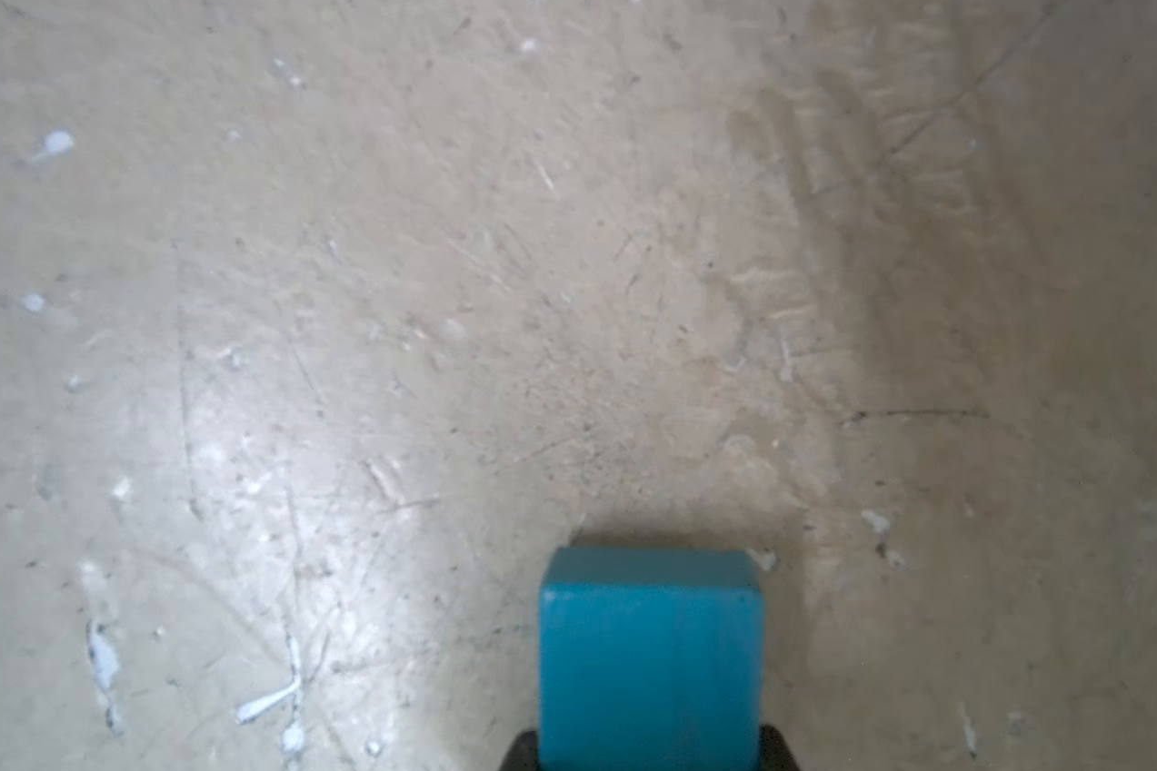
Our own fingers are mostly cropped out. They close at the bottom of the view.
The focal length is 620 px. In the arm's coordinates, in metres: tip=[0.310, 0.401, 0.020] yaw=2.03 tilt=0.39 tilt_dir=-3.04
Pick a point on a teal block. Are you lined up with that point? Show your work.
Teal block: at (649, 725)
Spot straight below the gripper: (641, 766)
Error right in the picture ≈ -0.001 m
Error up in the picture ≈ 0.014 m
Picture right, in the arm's axes = (cos(yaw), sin(yaw)) = (cos(2.03), sin(2.03)) = (-0.443, 0.896)
Picture up, in the arm's axes = (-sin(yaw), cos(yaw)) = (-0.896, -0.443)
Move = error right × picture right + error up × picture up = -0.001 × (-0.443, 0.896) + 0.014 × (-0.896, -0.443) = (-0.012, -0.007) m
Target = tip + move = (0.310, 0.401) + (-0.012, -0.007) = (0.298, 0.394) m
Length of the move = √((-0.012)² + (-0.007)²) = 0.014 m
Lined up (within 0.02 m)? 0.014 < 0.02, so yes
